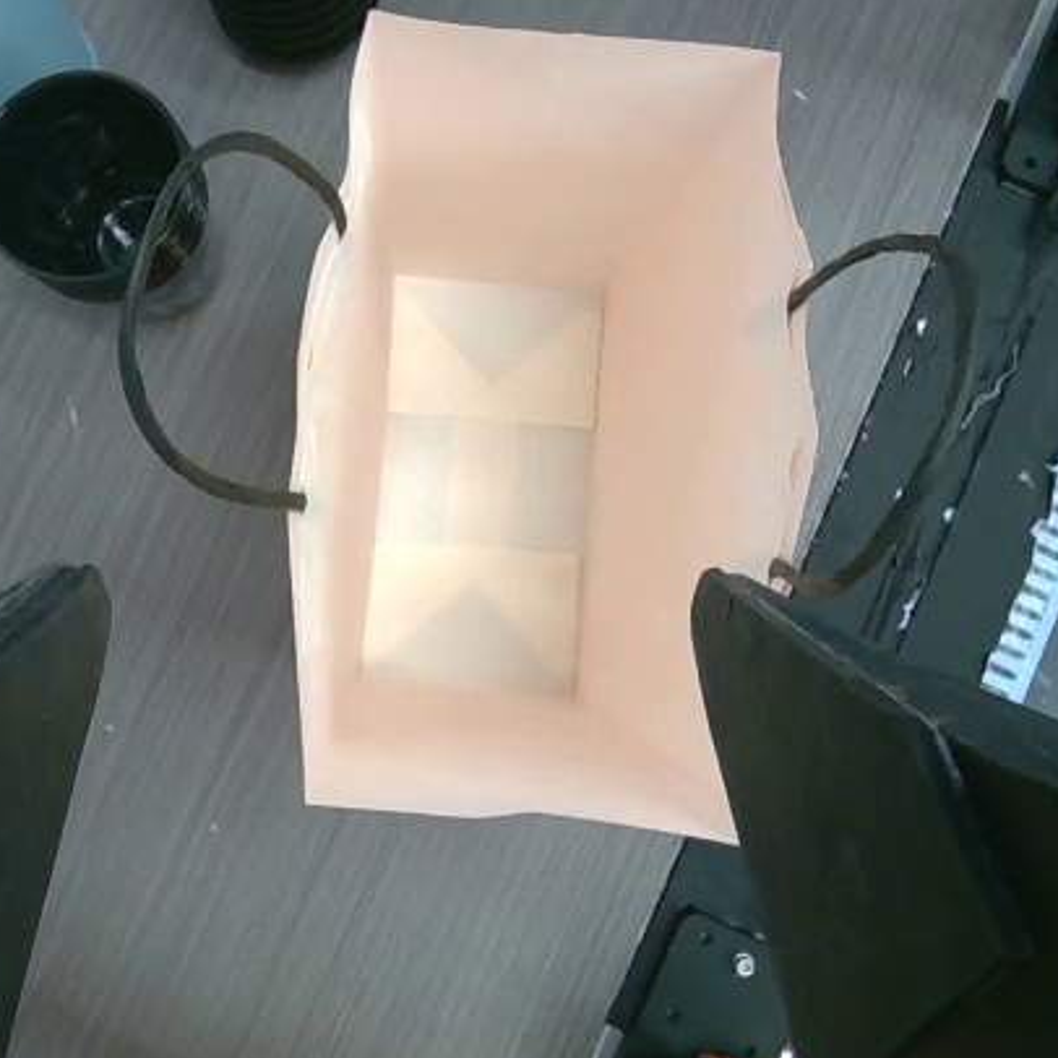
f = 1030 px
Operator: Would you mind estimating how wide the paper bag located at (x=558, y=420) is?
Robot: 13.2 centimeters.
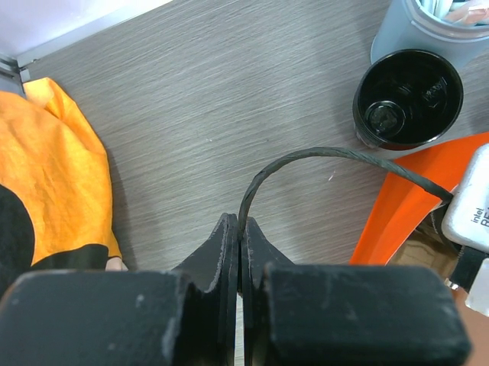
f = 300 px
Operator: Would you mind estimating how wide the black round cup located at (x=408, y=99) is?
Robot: 9.1 centimeters.
